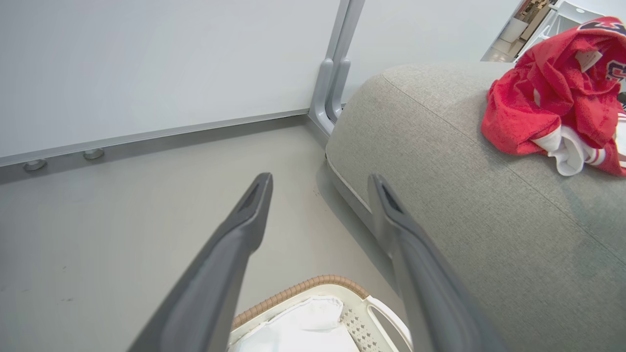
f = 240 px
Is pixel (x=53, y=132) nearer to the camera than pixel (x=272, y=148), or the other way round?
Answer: Pixel (x=53, y=132) is nearer the lens.
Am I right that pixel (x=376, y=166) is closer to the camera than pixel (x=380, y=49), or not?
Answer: yes
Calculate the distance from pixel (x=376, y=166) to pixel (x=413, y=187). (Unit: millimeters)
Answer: Estimated: 75 millimeters.
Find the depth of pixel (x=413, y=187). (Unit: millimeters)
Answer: Approximately 392 millimeters.
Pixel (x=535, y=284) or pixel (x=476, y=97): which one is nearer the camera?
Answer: That's pixel (x=535, y=284).
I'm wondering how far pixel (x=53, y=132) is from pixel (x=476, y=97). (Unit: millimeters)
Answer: 766 millimeters
